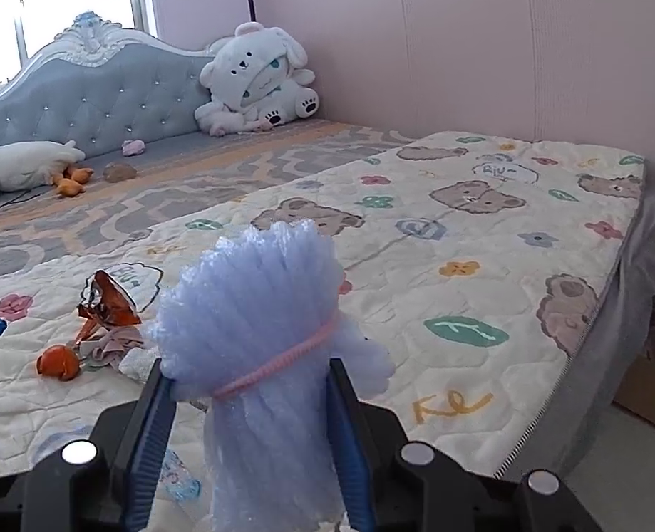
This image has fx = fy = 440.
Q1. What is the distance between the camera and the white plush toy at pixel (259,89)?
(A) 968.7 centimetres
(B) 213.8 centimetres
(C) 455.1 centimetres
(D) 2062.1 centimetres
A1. B

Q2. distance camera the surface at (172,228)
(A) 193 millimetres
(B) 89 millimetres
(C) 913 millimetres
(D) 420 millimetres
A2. C

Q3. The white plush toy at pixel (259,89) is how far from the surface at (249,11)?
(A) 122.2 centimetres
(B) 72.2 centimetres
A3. B

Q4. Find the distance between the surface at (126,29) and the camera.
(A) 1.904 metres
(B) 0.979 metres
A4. A

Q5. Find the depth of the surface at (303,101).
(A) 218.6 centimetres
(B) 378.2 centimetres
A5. A

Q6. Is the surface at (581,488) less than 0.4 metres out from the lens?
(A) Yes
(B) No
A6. B

